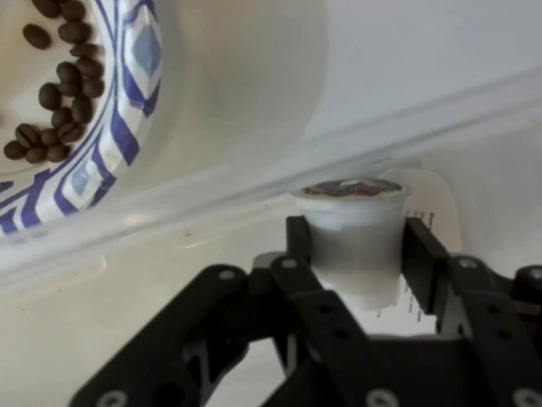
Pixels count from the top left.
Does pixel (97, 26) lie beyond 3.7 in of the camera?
Yes

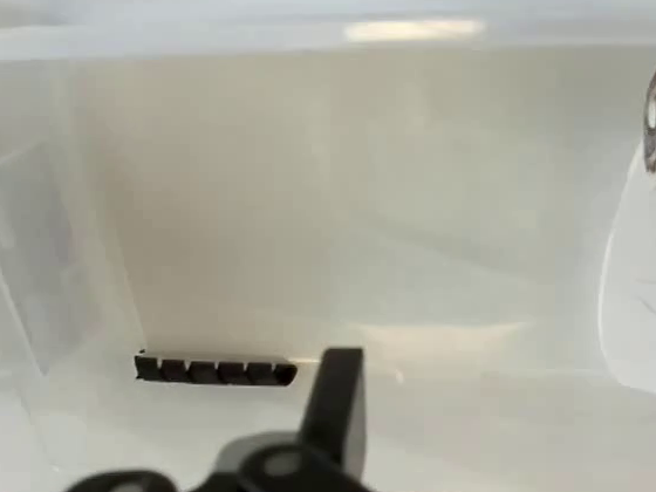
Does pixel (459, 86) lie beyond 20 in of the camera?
No

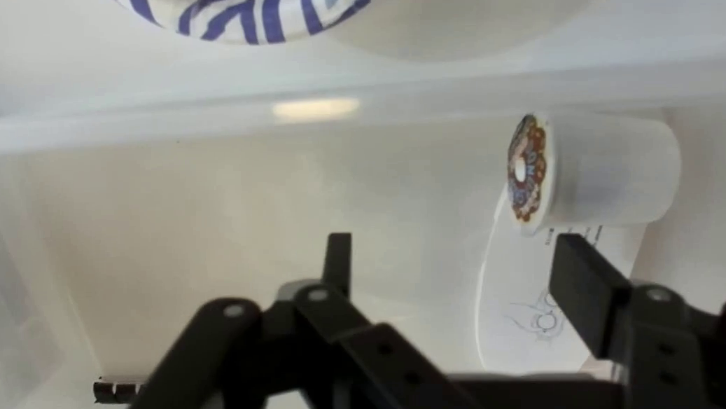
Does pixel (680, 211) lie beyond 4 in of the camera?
Yes

